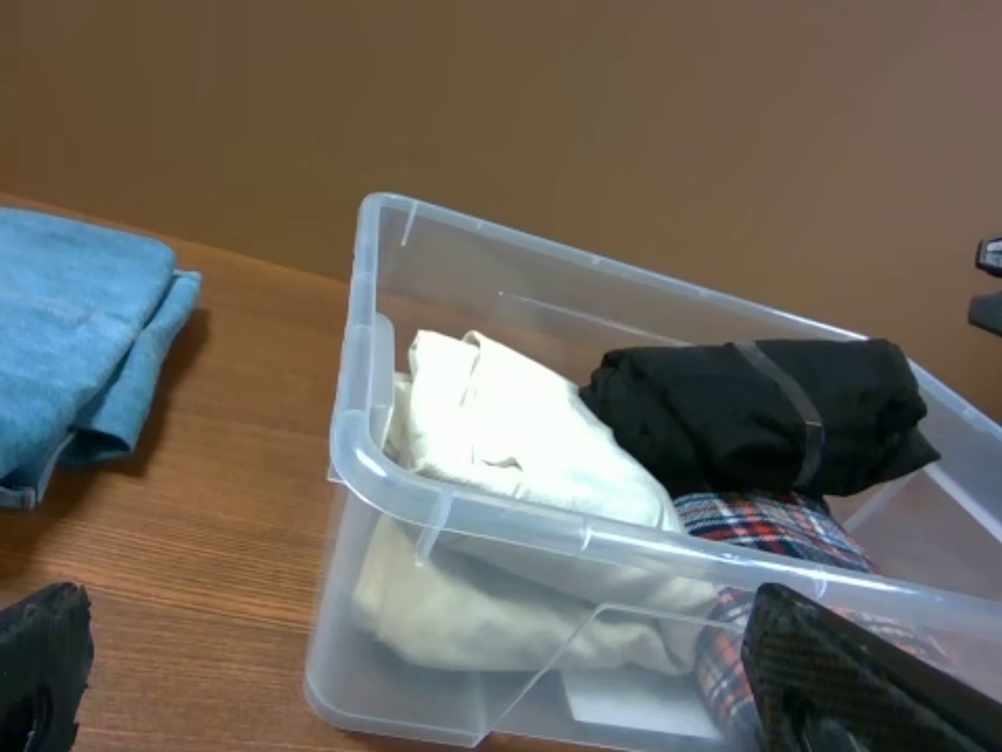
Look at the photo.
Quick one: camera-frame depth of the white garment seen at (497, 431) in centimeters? Its depth is about 33.5 cm.
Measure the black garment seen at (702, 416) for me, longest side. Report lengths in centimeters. Looks like 17.1 cm.
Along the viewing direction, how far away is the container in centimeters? It's roughly 36.9 cm from the lens.
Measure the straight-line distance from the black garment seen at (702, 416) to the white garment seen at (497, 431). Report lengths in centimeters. Around 11.3 cm.
